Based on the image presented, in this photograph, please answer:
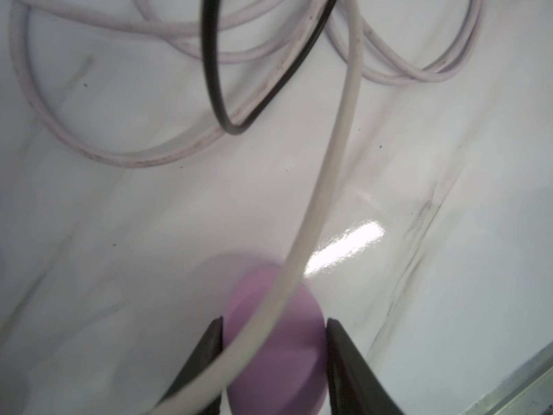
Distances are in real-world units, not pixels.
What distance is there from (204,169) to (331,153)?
0.060 m

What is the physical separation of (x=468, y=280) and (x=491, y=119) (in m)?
0.087

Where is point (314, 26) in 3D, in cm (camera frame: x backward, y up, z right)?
(-10.6, 7.8, 1.7)

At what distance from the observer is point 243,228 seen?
10.6cm

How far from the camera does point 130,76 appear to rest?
93mm

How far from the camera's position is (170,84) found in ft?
0.316

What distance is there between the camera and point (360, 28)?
4.35 inches

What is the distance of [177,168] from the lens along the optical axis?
99 millimetres

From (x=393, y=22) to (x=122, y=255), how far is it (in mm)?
163

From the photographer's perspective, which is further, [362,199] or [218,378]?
[362,199]

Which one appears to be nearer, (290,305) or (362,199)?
(290,305)

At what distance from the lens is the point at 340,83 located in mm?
111

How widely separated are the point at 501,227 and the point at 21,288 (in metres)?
0.237

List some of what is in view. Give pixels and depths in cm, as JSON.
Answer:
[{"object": "purple headset case", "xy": [282, 362], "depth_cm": 7.9}]

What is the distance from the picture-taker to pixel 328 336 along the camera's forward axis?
8.8 cm

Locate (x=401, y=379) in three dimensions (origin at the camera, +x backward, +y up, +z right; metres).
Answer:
(-0.129, -0.088, 0.068)

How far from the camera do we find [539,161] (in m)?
0.140

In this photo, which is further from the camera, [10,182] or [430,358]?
[430,358]
